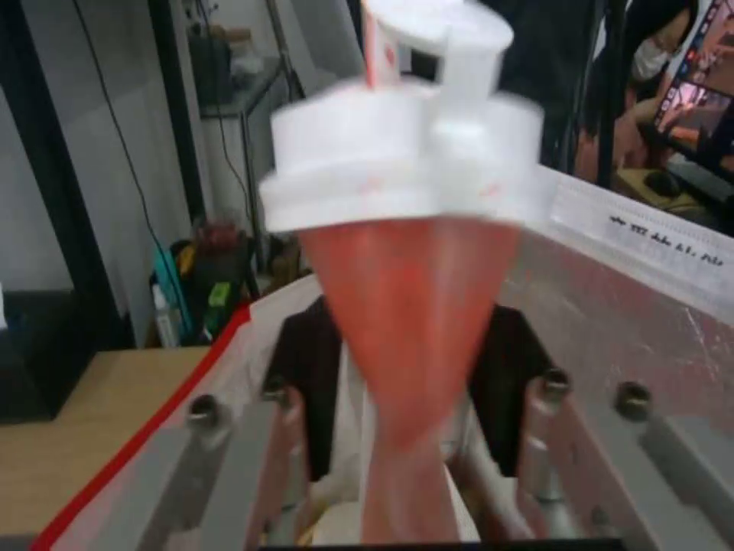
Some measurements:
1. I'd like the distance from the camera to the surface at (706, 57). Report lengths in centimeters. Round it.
It's roughly 111 centimeters from the lens.
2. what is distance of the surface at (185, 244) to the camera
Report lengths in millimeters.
Depth: 1181 millimeters.
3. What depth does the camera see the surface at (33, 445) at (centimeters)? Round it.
I'd say 51 centimeters.
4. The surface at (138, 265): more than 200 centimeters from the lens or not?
No.
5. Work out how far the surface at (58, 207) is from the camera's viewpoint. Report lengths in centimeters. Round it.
It's roughly 64 centimeters from the lens.
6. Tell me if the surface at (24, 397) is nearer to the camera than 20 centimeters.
No.
